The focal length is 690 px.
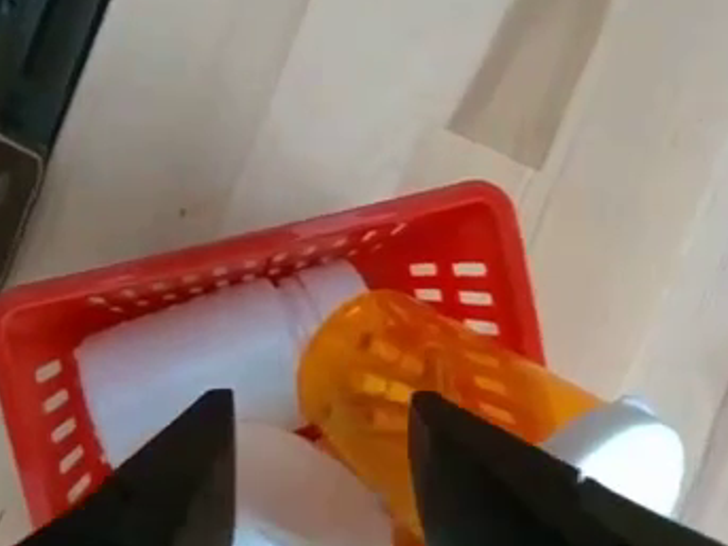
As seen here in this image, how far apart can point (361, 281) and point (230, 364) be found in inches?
1.48

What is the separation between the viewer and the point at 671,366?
0.227 meters

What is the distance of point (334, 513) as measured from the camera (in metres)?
0.127

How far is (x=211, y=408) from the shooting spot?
0.095 m

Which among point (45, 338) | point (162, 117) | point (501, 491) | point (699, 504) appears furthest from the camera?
point (699, 504)

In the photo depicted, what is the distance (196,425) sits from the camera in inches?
3.49

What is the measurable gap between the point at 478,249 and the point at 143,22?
112 mm

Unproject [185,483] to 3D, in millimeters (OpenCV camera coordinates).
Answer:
(-19, 22, 71)

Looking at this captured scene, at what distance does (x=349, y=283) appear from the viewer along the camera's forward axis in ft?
0.547

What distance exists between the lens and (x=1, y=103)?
0.155 metres

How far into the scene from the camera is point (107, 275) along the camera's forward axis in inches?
5.29

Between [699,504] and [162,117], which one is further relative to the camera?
[699,504]

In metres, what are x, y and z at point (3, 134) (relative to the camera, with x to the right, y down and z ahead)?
(-0.079, -0.030, 0.143)

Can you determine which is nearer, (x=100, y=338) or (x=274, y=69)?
(x=100, y=338)

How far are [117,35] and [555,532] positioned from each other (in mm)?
174

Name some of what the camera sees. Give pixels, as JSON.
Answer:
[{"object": "pill bottles", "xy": [412, 387]}]

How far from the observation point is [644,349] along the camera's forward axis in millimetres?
225

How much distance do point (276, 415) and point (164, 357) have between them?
2.9 centimetres
